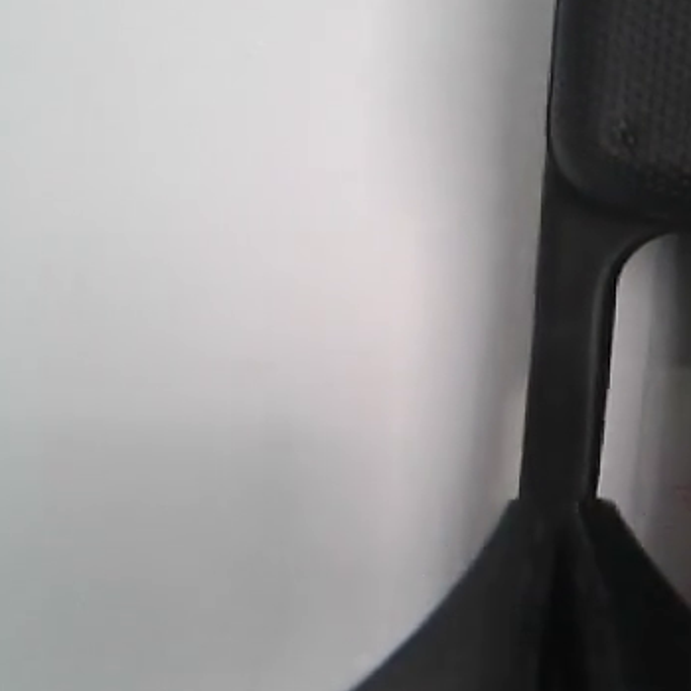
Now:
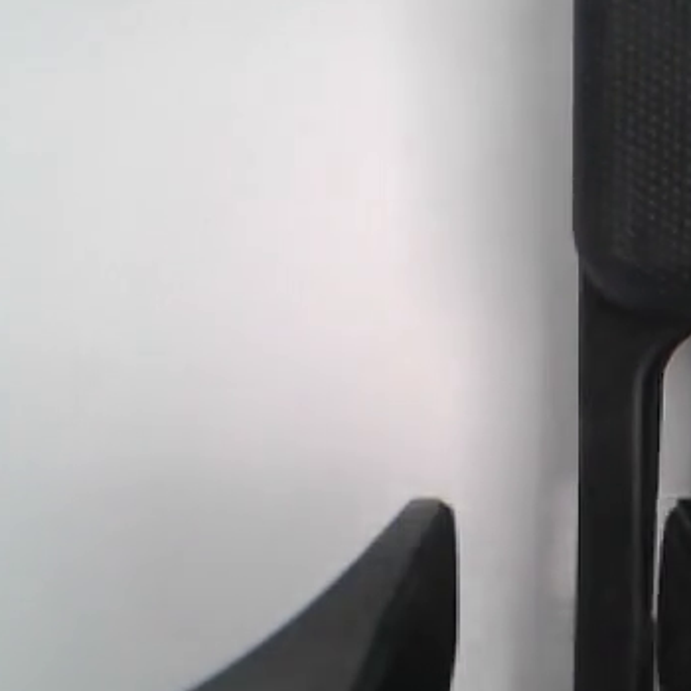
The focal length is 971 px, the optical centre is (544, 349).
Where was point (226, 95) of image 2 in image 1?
out of view
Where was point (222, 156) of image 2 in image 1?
out of view
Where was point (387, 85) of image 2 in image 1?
out of view
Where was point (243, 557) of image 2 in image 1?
out of view
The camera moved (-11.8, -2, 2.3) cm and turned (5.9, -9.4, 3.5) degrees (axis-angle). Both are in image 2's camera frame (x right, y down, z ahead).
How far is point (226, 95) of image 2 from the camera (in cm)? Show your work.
Match in image 1: out of view, so can't triangulate
Depth by eye ≈ 22.2 cm
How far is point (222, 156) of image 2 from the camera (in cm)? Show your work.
Match in image 1: out of view, so can't triangulate
Depth by eye ≈ 22.3 cm
